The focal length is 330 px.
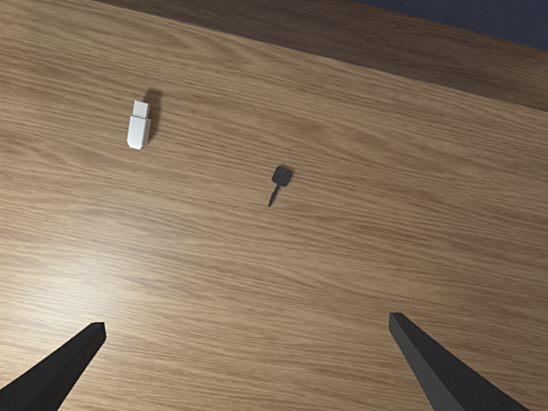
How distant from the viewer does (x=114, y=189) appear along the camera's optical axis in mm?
412

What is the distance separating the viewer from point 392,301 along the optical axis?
0.449m

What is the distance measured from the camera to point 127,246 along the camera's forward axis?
428 mm

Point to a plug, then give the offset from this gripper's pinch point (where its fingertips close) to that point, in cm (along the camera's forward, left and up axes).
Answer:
(139, 126), offset (26.2, 14.7, 13.5)

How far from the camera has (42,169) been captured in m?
0.406

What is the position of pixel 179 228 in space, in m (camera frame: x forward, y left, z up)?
(0.424, 0.122, -0.029)

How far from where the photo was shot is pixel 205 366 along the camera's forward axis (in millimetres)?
469

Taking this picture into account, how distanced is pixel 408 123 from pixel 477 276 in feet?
0.753

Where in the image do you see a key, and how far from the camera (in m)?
(279, 181), 0.408 m

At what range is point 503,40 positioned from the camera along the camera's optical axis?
1.047 metres

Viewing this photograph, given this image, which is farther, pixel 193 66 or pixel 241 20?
pixel 241 20

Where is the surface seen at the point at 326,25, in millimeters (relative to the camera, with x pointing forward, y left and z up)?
(1033, -166, 568)

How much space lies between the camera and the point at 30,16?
0.369 metres

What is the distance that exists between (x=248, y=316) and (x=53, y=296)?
26.5 centimetres

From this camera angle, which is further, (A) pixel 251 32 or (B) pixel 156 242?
(A) pixel 251 32

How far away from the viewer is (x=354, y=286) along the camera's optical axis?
44.3cm

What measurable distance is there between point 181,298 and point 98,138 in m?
0.230

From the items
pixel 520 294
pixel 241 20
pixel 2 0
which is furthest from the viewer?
pixel 241 20

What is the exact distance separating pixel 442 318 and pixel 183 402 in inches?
15.39
